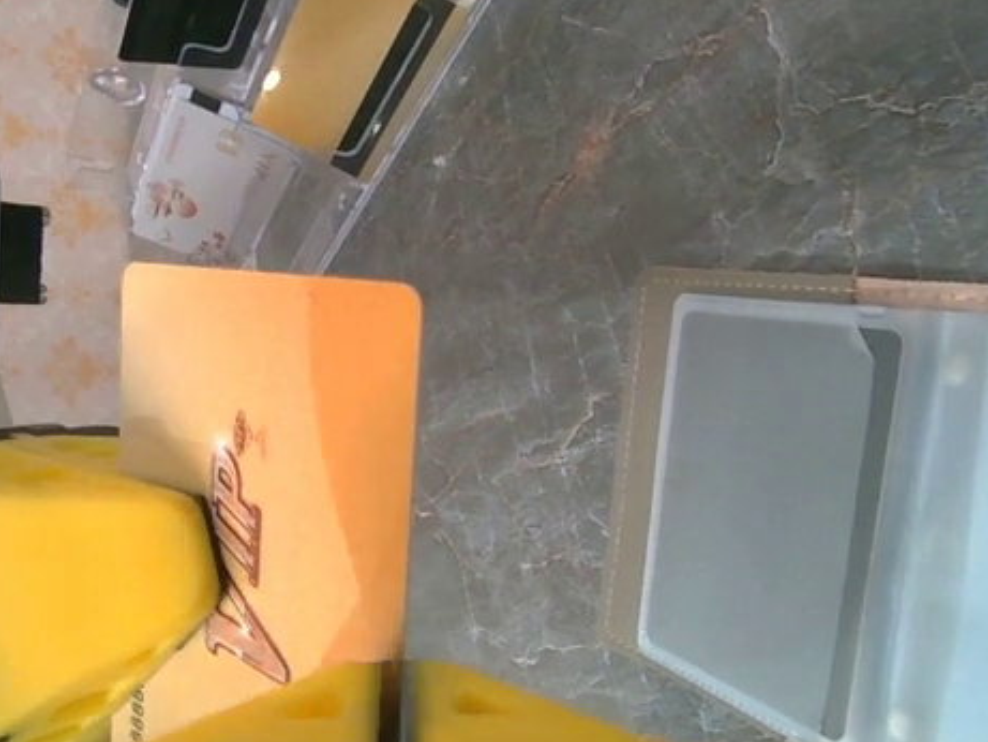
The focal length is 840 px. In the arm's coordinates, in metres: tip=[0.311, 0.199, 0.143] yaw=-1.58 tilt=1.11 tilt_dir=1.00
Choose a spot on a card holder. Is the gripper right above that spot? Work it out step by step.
Card holder: pixel (862, 498)
Where the gripper would land: (959, 585)
Gap right in the picture ≈ -0.018 m
Gap up in the picture ≈ 0.015 m
Picture right, in the arm's axes = (cos(yaw), sin(yaw)) = (cos(-1.58), sin(-1.58)) = (-0.009, -1.000)
Picture up, in the arm's axes = (-sin(yaw), cos(yaw)) = (1.000, -0.009)
Move = gap right × picture right + gap up × picture up = -0.018 × (-0.009, -1.000) + 0.015 × (1.000, -0.009) = (0.015, 0.018) m
Goal = tip + move = (0.311, 0.199) + (0.015, 0.018) = (0.326, 0.217) m
Distance to move = √(0.015² + 0.018²) = 0.023 m
Lined up (within 0.02 m)? 0.023 ≥ 0.02, so no
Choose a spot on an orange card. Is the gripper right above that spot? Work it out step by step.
Orange card: pixel (286, 414)
Where the gripper would land: (959, 585)
Gap right in the picture ≈ -0.015 m
Gap up in the picture ≈ 0.032 m
Picture right, in the arm's axes = (cos(yaw), sin(yaw)) = (cos(-1.58), sin(-1.58)) = (-0.009, -1.000)
Picture up, in the arm's axes = (-sin(yaw), cos(yaw)) = (1.000, -0.009)
Move = gap right × picture right + gap up × picture up = -0.015 × (-0.009, -1.000) + 0.032 × (1.000, -0.009) = (0.032, 0.015) m
Goal = tip + move = (0.311, 0.199) + (0.032, 0.015) = (0.343, 0.214) m
Distance to move = √(0.032² + 0.015²) = 0.035 m
Lined up (within 0.02 m)? 0.035 ≥ 0.02, so no
